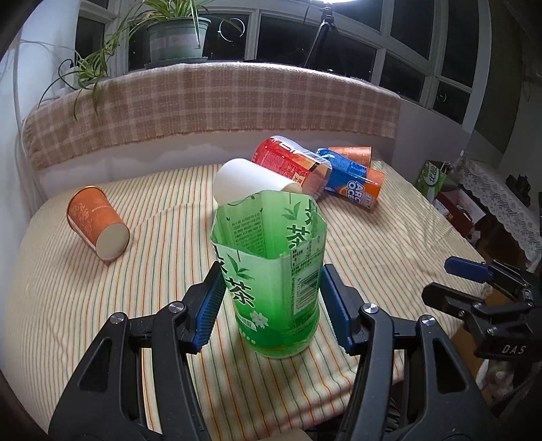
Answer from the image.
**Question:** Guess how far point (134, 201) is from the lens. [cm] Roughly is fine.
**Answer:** 28 centimetres.

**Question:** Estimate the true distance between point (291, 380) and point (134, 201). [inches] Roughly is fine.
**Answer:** 13 inches.

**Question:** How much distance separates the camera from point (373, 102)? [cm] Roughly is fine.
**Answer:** 41 centimetres.

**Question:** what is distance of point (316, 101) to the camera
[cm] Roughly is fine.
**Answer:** 38 centimetres.

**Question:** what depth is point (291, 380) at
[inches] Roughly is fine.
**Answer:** 5 inches.

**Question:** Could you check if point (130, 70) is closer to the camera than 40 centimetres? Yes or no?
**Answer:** No.

